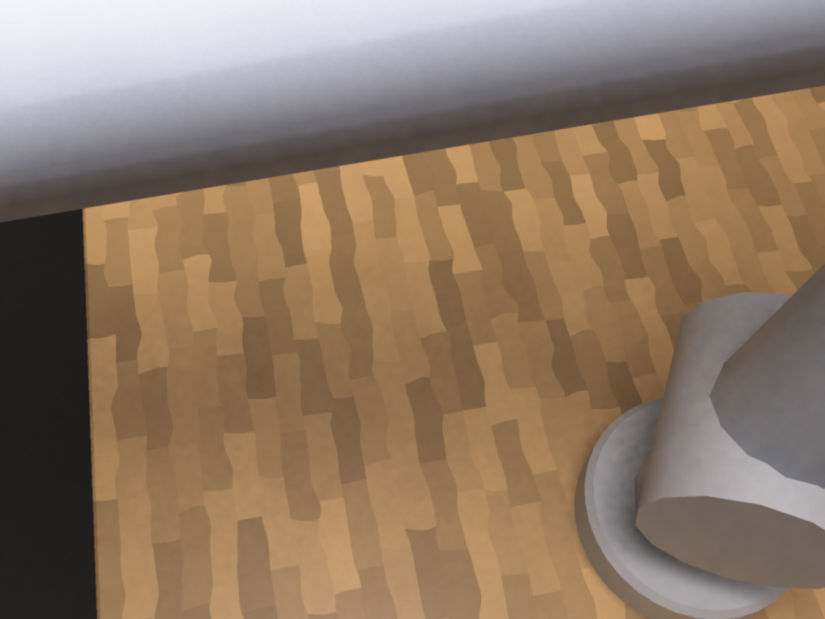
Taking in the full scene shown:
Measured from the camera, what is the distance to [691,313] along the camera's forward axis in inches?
19.09

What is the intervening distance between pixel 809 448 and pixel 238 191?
1.358 feet

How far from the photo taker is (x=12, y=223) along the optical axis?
5.154ft

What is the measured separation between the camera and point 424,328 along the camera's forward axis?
622mm

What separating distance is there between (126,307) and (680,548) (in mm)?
360

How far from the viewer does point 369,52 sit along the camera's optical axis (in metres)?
0.163

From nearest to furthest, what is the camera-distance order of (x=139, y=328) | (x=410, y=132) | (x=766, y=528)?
1. (x=410, y=132)
2. (x=766, y=528)
3. (x=139, y=328)

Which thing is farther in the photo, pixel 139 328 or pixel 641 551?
pixel 139 328

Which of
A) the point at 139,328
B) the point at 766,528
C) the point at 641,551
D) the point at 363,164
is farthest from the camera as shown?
the point at 363,164

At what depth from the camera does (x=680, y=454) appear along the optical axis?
0.432 metres

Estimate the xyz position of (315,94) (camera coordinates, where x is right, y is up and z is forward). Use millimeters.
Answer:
(-17, 37, 170)

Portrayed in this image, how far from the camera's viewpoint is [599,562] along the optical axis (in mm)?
539

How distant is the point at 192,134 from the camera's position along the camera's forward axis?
176 mm

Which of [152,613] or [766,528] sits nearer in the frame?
[766,528]

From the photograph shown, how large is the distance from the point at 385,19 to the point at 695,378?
1.084ft

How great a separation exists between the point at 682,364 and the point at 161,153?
13.43 inches

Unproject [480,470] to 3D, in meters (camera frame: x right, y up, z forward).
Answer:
(0.040, -0.095, 0.579)

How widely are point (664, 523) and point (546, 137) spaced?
33.8 cm

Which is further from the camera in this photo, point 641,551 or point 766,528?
point 641,551

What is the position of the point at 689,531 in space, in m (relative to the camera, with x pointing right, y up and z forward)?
(0.126, -0.101, 0.448)

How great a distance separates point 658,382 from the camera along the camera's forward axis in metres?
0.615

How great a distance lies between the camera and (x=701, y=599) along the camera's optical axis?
1.692 feet
